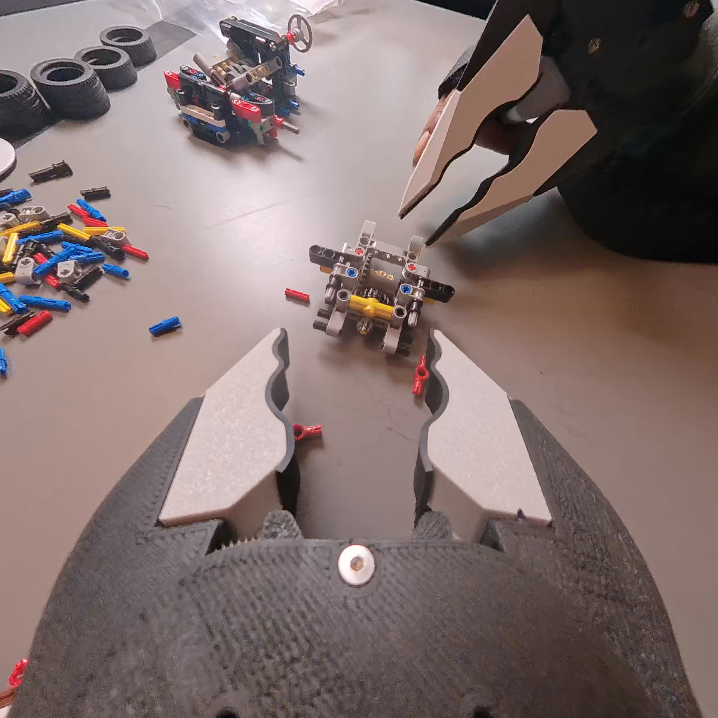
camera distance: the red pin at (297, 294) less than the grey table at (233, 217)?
Yes
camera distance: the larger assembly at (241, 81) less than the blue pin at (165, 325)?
No
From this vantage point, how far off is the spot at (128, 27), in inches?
Roughly 11.4 inches
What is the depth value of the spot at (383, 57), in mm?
Roughly 350 millimeters
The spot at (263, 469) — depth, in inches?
Roughly 2.7 inches
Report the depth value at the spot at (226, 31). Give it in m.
Roughly 0.240 meters
